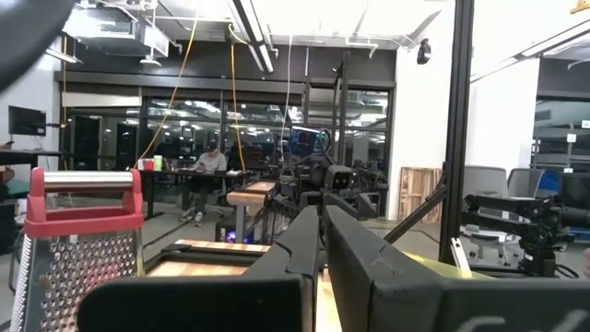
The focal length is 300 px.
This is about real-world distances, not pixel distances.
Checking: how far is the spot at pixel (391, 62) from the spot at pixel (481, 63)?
1.48 m

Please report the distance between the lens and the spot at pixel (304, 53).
4.92 m

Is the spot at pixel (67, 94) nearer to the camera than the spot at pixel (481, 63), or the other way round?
The spot at pixel (481, 63)

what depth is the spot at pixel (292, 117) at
4.89 m

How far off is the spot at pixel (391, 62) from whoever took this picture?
4.96 m

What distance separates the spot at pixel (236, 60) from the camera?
4.92 m

